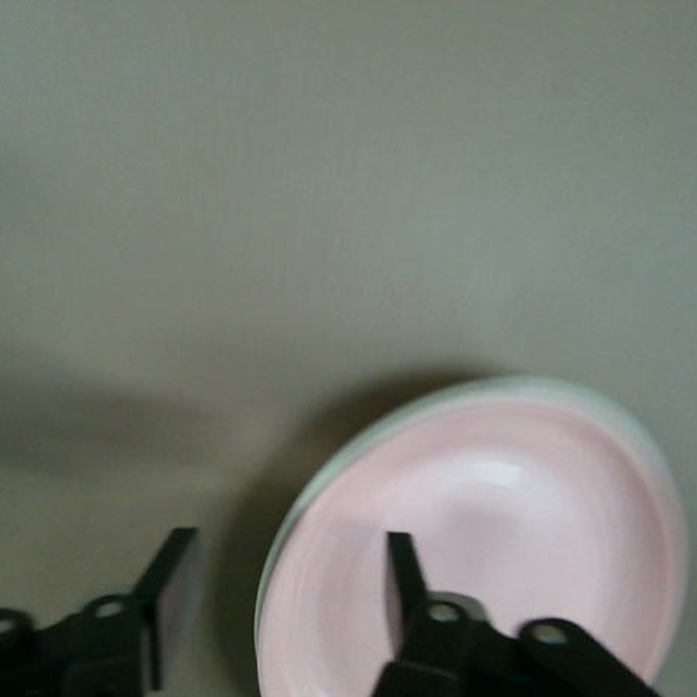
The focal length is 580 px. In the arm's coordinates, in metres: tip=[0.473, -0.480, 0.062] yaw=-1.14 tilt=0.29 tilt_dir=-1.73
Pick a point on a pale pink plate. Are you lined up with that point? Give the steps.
Pale pink plate: at (500, 552)
Going straight down, the gripper lands at: (257, 471)
Error right in the picture ~ 0.101 m
Error up in the picture ~ -0.042 m
Picture right, in the arm's axes = (cos(yaw), sin(yaw)) = (cos(-1.14), sin(-1.14)) = (0.418, -0.909)
Picture up, in the arm's axes = (-sin(yaw), cos(yaw)) = (0.909, 0.418)
Move = error right * picture right + error up * picture up = 0.101 * (0.418, -0.909) + (-0.042) * (0.909, 0.418) = (0.004, -0.109) m
Target = tip + move = (0.473, -0.480) + (0.004, -0.109) = (0.477, -0.589) m
Length of the move = sqrt(0.004**2 + (-0.109)**2) = 0.109 m
Lined up (within 0.02 m)? 0.109 >= 0.02, so no
